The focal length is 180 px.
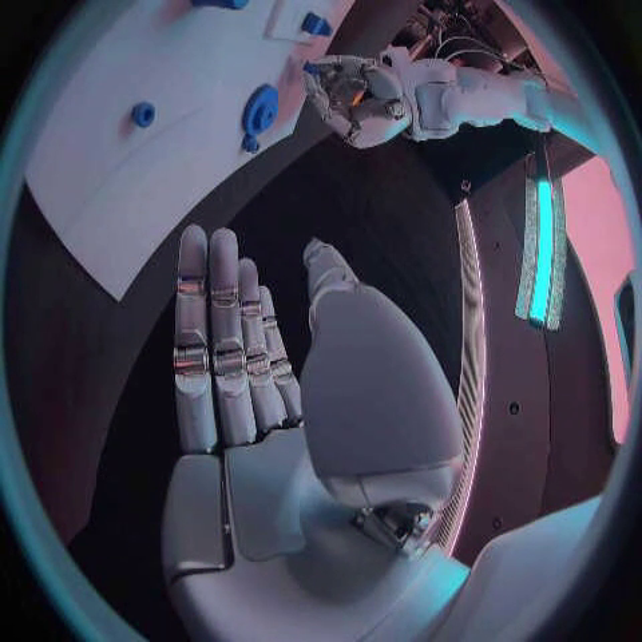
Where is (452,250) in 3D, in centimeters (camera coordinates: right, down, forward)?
(168.2, -68.8, 181.1)

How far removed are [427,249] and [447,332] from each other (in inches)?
25.20

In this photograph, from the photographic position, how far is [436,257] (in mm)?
1492

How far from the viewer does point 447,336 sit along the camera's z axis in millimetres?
1412

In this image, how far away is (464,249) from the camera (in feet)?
6.495

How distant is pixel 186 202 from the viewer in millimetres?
167

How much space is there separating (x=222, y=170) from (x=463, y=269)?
2742mm

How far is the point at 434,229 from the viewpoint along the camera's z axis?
5.150ft

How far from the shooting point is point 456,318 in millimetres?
1587

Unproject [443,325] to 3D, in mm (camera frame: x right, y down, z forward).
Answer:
(1130, 42, 1389)

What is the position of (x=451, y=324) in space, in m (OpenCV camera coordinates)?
(1.319, 0.036, 1.491)

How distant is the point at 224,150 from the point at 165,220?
10.0cm

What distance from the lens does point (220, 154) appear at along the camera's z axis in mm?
169

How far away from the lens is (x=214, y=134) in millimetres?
138

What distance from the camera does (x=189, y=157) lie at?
12.7cm

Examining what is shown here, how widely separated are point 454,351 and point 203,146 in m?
2.029
